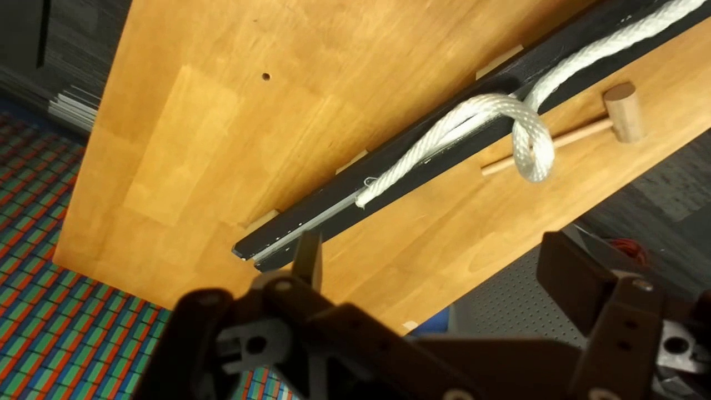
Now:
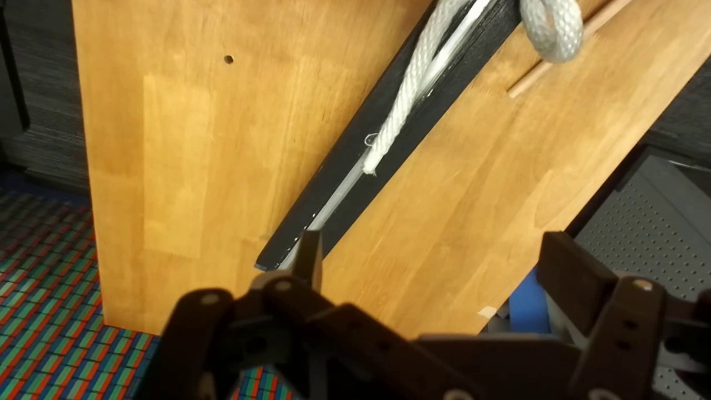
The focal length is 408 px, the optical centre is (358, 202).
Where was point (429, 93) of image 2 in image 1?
[426, 161]
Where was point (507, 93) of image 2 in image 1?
[481, 170]
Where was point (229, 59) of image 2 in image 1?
[266, 76]
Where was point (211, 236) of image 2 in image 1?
[192, 211]
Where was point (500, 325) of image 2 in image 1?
hidden
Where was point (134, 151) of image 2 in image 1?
[146, 123]
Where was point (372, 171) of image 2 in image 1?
[362, 205]
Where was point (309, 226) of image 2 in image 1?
[293, 231]
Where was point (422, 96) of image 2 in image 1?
[421, 162]
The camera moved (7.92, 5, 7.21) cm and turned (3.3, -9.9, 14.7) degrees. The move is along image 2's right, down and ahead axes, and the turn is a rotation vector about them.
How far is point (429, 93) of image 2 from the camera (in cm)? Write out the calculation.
Same point in image 1: (426, 161)
Lens distortion: small
With the camera's turn undone = (426, 161) rotated by (-3.3, 9.9, -14.7) degrees = (490, 157)
Shift in y = 157 − 93 = 64 px
Pixels from centre = 157 − 202 = -45 px
Depth = (focal length × move down − pixels from centre × move ahead) ÷ shift = (408 × 5 − (-45) × 7.21) ÷ 64 = (2040 − (-324.45)) ÷ 64 = 2364.45 ÷ 64 = 36.9 cm
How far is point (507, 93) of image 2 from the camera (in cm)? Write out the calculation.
Same point in image 1: (481, 170)
Lens distortion: small
With the camera's turn undone = (481, 170) rotated by (-3.3, 9.9, -14.7) degrees = (551, 151)
Shift in y = 151 − 93 = 58 px
Pixels from centre = 151 − 202 = -51 px
Depth = (focal length × move down − pixels from centre × move ahead) ÷ shift = (408 × 5 − (-51) × 7.21) ÷ 58 = (2040 − (-367.71)) ÷ 58 = 2407.71 ÷ 58 = 41.5 cm
